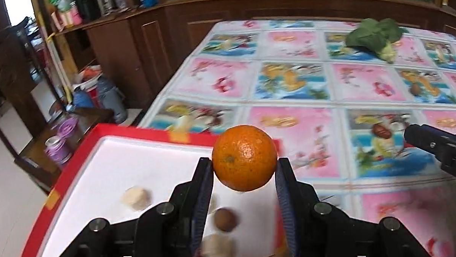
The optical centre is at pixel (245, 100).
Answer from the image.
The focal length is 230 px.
Q1. Estimate where the leafy green vegetable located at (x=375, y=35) is relative to the camera in 3D, returning x, y, z in centimeters with axes x forward, y right, z down.
A1. 42.4, 27.9, -14.3

